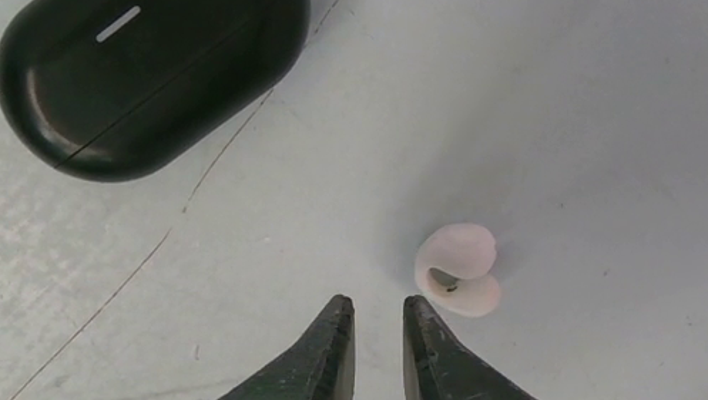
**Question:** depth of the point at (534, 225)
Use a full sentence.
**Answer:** The z-distance from the camera to the point at (534, 225) is 0.169 meters.

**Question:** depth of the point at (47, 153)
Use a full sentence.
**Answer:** The z-distance from the camera to the point at (47, 153) is 0.127 meters.

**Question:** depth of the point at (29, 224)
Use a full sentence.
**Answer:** The z-distance from the camera to the point at (29, 224) is 0.152 meters.

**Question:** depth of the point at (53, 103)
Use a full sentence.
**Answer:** The z-distance from the camera to the point at (53, 103) is 0.121 meters.

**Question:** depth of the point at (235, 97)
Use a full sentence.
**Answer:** The z-distance from the camera to the point at (235, 97) is 0.127 meters.

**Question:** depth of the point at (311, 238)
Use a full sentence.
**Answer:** The z-distance from the camera to the point at (311, 238) is 0.162 meters.

